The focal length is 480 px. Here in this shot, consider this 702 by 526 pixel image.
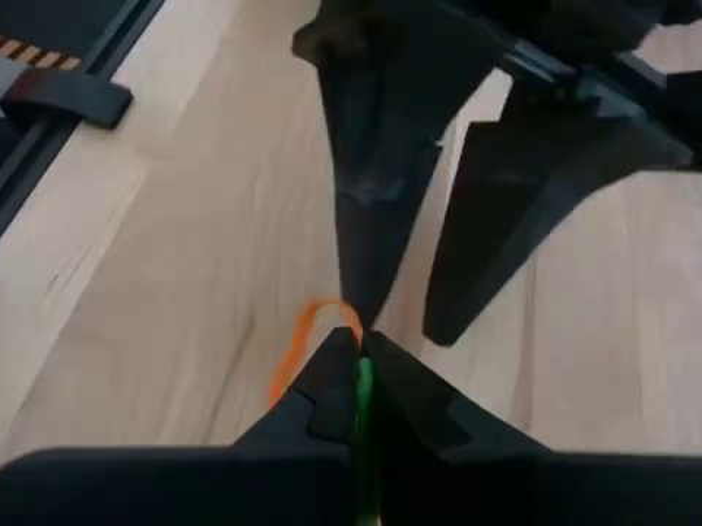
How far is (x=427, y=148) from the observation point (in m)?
0.11

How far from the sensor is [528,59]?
0.13 metres

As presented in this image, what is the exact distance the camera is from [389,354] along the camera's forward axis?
3.54 inches

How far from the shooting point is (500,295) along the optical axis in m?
0.22

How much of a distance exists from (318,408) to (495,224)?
0.298 ft

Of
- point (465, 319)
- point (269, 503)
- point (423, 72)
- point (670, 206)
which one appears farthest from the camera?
point (670, 206)

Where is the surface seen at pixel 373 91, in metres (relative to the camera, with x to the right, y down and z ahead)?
(0.006, -0.044, 0.121)

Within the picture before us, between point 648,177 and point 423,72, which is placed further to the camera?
point 648,177

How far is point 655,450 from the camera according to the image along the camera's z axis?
0.635 ft

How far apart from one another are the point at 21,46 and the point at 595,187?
1678 mm

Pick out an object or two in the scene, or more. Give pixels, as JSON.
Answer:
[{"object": "orange band", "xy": [309, 339]}, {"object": "green band", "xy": [363, 383]}]

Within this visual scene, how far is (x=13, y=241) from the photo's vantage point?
0.626ft

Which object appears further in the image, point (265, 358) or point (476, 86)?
point (265, 358)

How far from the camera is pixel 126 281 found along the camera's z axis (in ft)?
0.63

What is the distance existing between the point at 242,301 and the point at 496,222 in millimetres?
107

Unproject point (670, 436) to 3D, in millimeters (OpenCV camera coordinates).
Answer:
(128, 70, 198)

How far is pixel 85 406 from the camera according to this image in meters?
0.17
